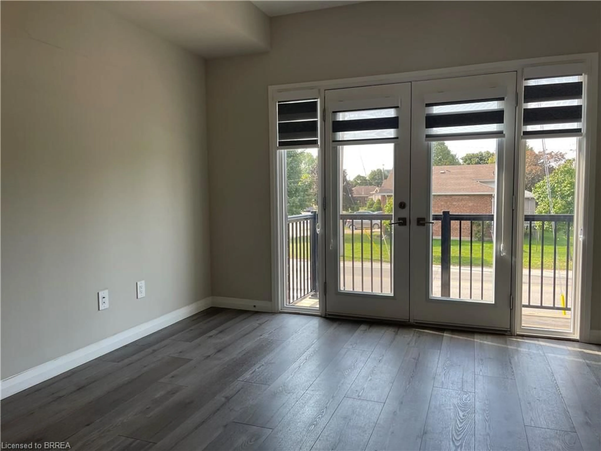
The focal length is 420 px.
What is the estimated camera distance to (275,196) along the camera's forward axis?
398 centimetres

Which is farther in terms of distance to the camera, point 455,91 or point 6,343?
point 455,91

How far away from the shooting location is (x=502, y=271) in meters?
3.37

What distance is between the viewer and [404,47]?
351 cm

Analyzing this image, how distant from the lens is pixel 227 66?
408cm

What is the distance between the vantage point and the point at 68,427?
2.09m

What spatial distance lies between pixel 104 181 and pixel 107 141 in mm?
291

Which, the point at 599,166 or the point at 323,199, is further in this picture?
the point at 323,199

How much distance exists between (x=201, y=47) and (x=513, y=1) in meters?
2.55

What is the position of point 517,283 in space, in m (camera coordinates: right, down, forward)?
(1.71, 0.46, 3.35)

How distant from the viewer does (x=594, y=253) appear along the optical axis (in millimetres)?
3137

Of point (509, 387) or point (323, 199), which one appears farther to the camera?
point (323, 199)

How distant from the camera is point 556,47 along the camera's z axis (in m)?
3.12

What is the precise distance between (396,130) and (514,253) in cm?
136

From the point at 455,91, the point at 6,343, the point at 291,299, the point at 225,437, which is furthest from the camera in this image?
the point at 291,299

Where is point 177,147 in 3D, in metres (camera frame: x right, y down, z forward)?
(-1.10, -0.70, 3.81)

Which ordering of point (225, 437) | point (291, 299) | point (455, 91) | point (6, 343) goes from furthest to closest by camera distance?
point (291, 299), point (455, 91), point (6, 343), point (225, 437)

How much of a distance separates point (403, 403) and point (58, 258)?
226cm

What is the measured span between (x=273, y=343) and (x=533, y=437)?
5.95 ft

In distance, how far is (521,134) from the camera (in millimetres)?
3221

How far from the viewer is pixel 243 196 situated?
13.5 ft

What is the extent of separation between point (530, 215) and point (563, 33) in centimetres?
135

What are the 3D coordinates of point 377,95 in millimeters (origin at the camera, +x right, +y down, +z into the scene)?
(657, -1105, 3609)
